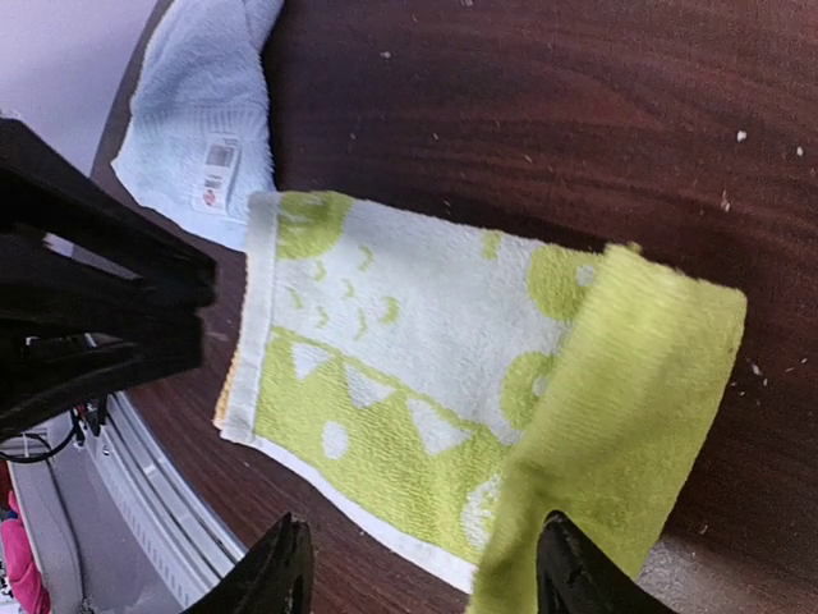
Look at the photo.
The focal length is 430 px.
- end-effector offset to the lime-green towel at (611, 441): 5 cm to the right / 2 cm up / 1 cm forward
